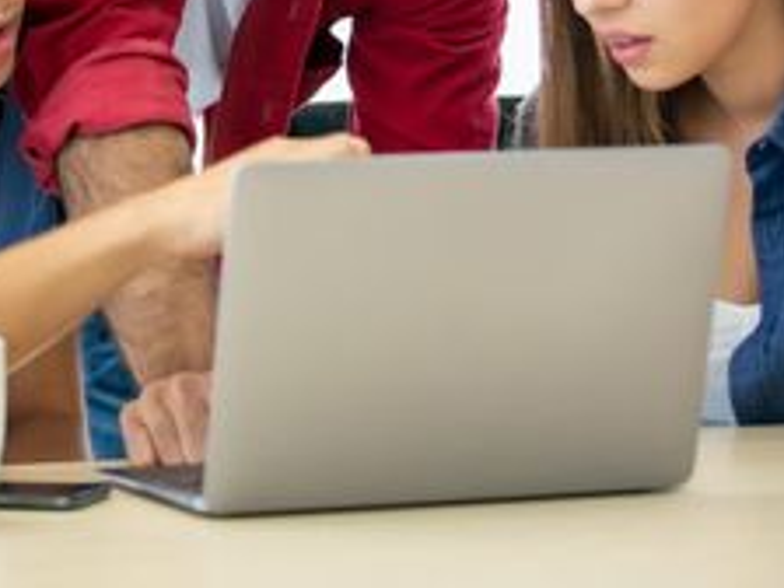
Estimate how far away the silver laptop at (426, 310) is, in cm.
140.9
